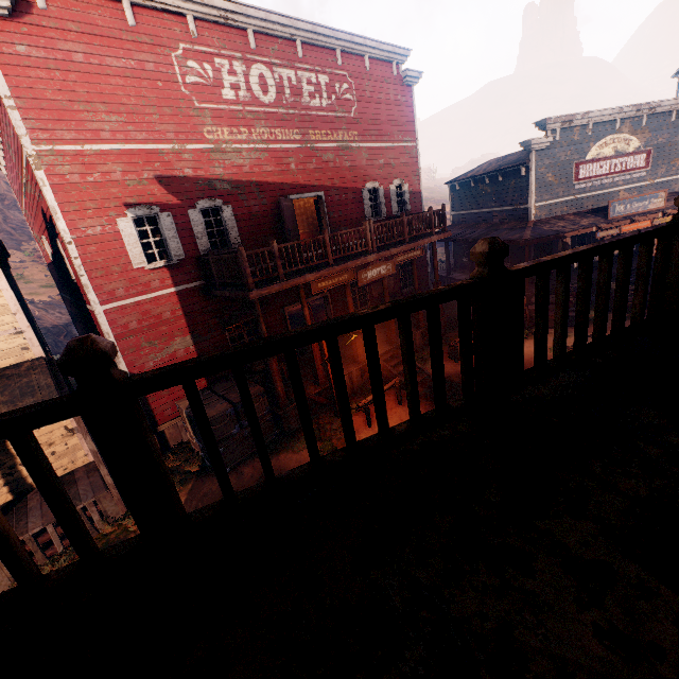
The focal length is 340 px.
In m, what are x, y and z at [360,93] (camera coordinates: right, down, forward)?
(0.89, -10.58, 14.62)

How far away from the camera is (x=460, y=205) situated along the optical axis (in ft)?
78.1

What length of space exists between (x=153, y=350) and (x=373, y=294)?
401 inches

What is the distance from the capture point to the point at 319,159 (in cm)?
1368

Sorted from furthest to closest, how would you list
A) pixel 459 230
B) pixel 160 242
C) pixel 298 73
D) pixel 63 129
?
1. pixel 459 230
2. pixel 298 73
3. pixel 160 242
4. pixel 63 129

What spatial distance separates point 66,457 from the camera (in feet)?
30.5

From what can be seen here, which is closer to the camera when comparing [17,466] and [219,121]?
[17,466]

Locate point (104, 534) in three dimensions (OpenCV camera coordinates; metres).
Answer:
(-5.78, 4.78, 8.34)

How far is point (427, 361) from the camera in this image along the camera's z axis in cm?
1400

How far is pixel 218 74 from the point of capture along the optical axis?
10.7m

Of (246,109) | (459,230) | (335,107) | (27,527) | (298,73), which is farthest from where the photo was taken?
(459,230)

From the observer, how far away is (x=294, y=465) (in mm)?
9531

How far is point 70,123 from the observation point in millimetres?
8508

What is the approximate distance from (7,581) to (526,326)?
18.3 metres

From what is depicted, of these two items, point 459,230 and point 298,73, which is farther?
point 459,230

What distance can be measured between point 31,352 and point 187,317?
3901mm

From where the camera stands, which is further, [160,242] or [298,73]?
[298,73]

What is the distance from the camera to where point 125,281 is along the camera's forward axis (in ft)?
32.0

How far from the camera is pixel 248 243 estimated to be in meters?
12.1

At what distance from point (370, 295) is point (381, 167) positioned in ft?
19.9

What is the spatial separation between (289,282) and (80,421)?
6.03m

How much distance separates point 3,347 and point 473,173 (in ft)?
79.6

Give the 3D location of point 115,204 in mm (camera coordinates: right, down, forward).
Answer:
(-6170, -3720, 9336)
